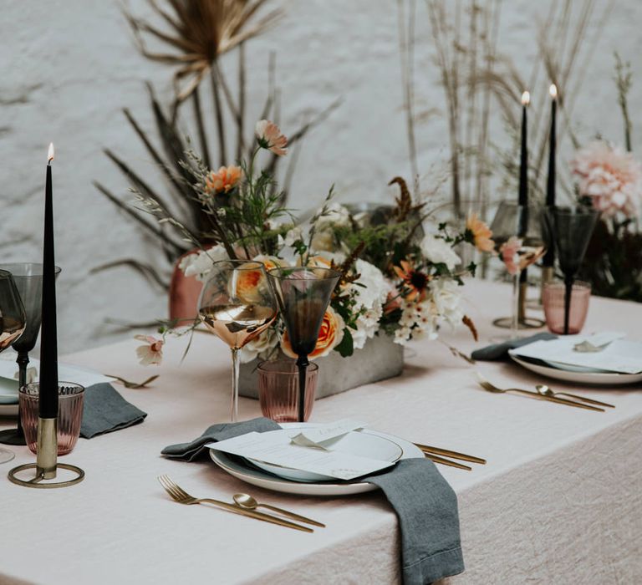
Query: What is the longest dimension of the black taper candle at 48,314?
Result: Probably 1.1 feet.
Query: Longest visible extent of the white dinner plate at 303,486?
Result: Around 0.8 feet long.
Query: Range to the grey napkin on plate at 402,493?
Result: I'd estimate 5.9 feet.
